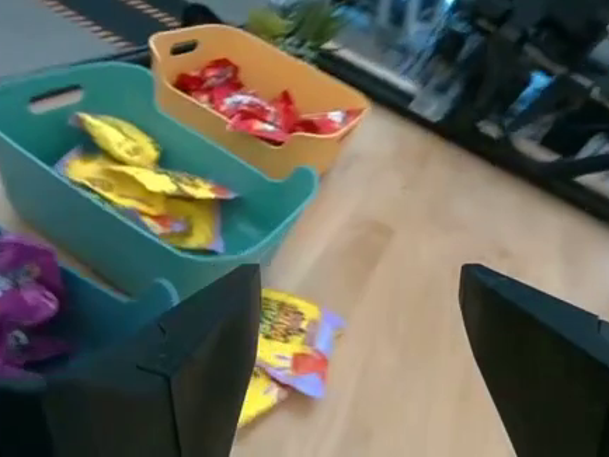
Could the gripper sweep through the whole left half of the photo and hit the part of the orange bin seen at (185, 48)?
Answer:
yes
Is the statement 'the yellow candy packet seen at (180, 184) is to the right of the gripper, as the camera sees it' true or false?
Answer:
false
Which side edge of the image, right or left, would the yellow candy packet seen at (180, 184) reach if pushed sideways along the longest route out?
Answer:
right
Which side of the frame should the arm head for if it wants to avoid the orange bin seen at (185, 48): left or right?
Answer:
right
